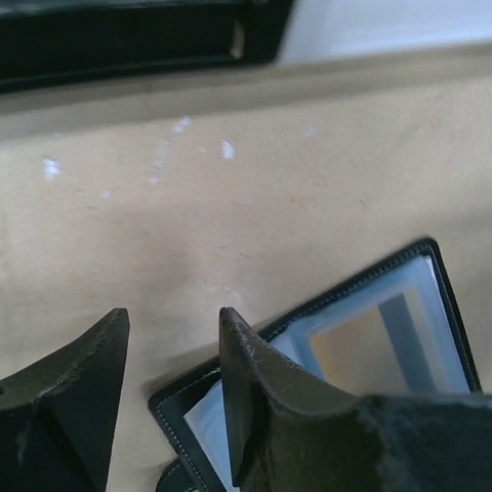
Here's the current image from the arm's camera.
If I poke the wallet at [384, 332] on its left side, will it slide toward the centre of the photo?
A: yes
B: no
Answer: B
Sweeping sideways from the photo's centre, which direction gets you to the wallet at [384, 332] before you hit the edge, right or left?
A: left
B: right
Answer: B
